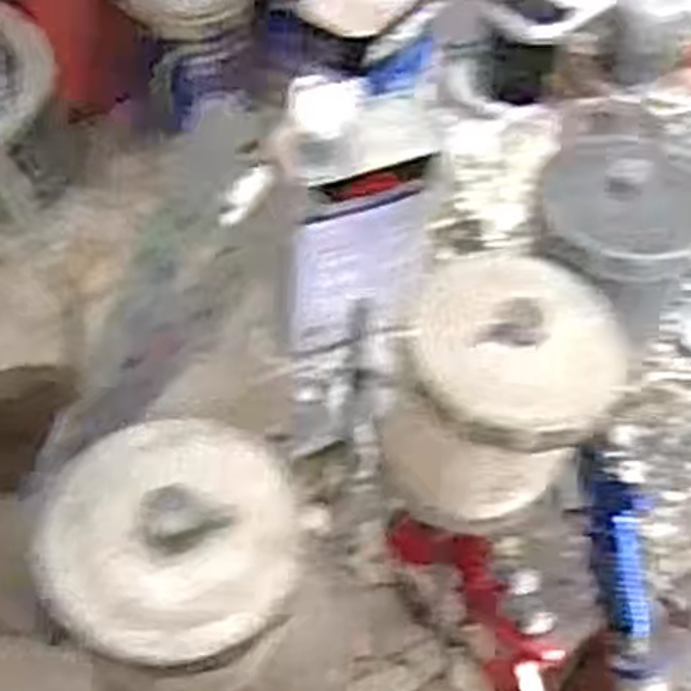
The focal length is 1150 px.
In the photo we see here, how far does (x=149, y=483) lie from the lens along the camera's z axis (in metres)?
0.449

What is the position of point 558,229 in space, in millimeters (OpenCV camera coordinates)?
(117, -63, 633)

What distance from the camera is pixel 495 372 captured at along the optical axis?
1.657 ft

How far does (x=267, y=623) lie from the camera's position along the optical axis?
0.442m

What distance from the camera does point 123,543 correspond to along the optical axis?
1.428 ft

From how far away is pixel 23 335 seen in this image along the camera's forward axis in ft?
2.957

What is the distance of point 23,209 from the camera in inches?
36.80

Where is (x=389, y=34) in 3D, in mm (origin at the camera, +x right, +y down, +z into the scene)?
(33, -226, 857)

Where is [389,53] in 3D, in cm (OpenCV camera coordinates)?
(3.3, -21.4, 86.4)

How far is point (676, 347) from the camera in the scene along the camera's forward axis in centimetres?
87.8

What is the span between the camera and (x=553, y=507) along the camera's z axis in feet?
2.620

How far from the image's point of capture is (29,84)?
0.905m
